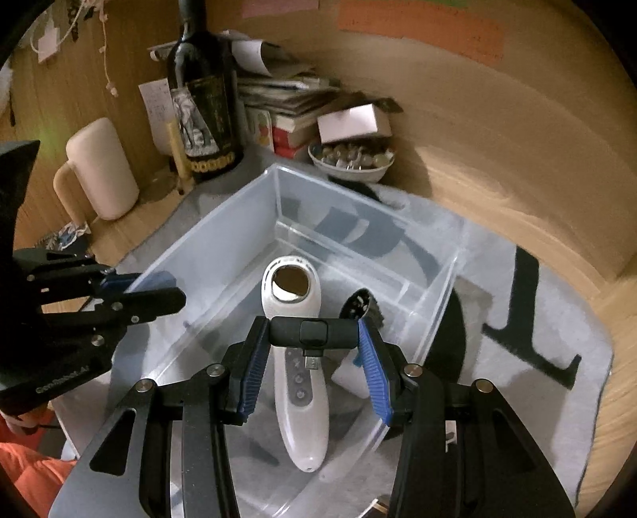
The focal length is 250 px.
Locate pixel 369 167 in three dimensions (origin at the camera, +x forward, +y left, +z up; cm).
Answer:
(26.6, -6.7, 11.3)

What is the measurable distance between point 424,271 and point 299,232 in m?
0.118

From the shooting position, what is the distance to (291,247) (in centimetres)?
23.7

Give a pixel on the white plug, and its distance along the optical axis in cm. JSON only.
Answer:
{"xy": [350, 375], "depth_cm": 13.5}

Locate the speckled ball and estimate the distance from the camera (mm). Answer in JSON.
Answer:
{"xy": [358, 302], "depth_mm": 170}

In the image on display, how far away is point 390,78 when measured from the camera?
0.767 ft

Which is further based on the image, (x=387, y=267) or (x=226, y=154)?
(x=226, y=154)

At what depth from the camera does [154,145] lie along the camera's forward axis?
1.092 ft

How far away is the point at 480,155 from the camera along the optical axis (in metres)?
0.232

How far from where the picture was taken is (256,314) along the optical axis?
19.4 centimetres

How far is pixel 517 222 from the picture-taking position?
24.6cm

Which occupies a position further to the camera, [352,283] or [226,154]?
[226,154]

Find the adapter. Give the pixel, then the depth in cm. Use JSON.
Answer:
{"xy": [314, 332], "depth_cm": 11.3}

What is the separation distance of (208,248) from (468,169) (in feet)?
1.027

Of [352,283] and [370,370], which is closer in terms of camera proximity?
[370,370]

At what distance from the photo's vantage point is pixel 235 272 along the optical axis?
21.3 centimetres

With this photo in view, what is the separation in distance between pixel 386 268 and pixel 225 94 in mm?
241

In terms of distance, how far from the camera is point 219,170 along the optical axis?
0.263 metres

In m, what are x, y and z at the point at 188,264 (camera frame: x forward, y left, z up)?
(0.159, 0.087, 0.000)

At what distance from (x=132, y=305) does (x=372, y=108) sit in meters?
0.277
